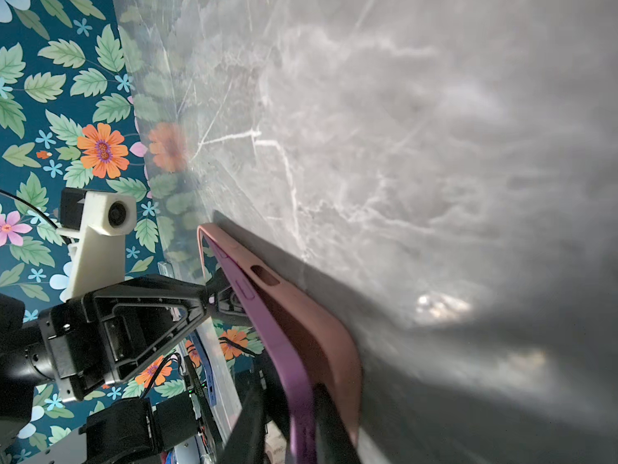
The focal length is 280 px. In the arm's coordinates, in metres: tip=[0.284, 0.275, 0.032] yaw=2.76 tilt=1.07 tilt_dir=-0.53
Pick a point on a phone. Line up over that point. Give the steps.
Phone: at (294, 369)
Where the gripper would land: (328, 374)
Gap right in the image: about 0.011 m, ignoring height (the point only appears left of the landing spot because of the viewpoint)
Gap up in the image: about 0.021 m
Image right, in the arm's axes = (cos(yaw), sin(yaw)) = (cos(2.76), sin(2.76)) = (-0.928, 0.372)
Image up, in the arm's axes = (-sin(yaw), cos(yaw)) = (-0.372, -0.928)
Move = gap right * image right + gap up * image up = 0.011 * (-0.928, 0.372) + 0.021 * (-0.372, -0.928) = (-0.018, -0.015) m
Goal = tip + move = (0.284, 0.275) + (-0.018, -0.015) = (0.266, 0.260) m
Distance to move = sqrt((-0.018)^2 + (-0.015)^2) = 0.023 m
Lined up already (within 0.02 m)? 0.023 >= 0.02, so no
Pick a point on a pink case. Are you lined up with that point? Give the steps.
Pink case: at (326, 339)
Where the gripper would land: (328, 374)
Gap right in the image: about 0.009 m
Gap up in the image: about 0.024 m
Image right, in the arm's axes = (cos(yaw), sin(yaw)) = (cos(2.76), sin(2.76)) = (-0.928, 0.372)
Image up, in the arm's axes = (-sin(yaw), cos(yaw)) = (-0.372, -0.928)
Move = gap right * image right + gap up * image up = 0.009 * (-0.928, 0.372) + 0.024 * (-0.372, -0.928) = (-0.017, -0.019) m
Goal = tip + move = (0.284, 0.275) + (-0.017, -0.019) = (0.267, 0.256) m
Distance to move = sqrt((-0.017)^2 + (-0.019)^2) = 0.025 m
Lined up (within 0.02 m)? 0.025 >= 0.02, so no
